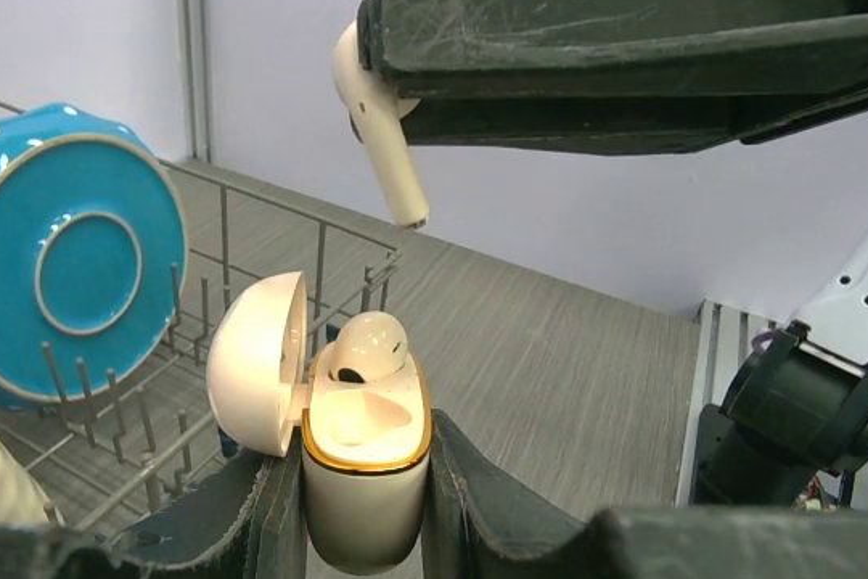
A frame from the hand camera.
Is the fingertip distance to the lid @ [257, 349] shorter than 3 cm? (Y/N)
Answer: N
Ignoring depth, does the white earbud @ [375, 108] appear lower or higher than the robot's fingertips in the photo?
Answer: higher
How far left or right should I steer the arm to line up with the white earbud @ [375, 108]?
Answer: right: 0.3 cm
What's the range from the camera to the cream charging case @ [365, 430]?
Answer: 10.6 cm
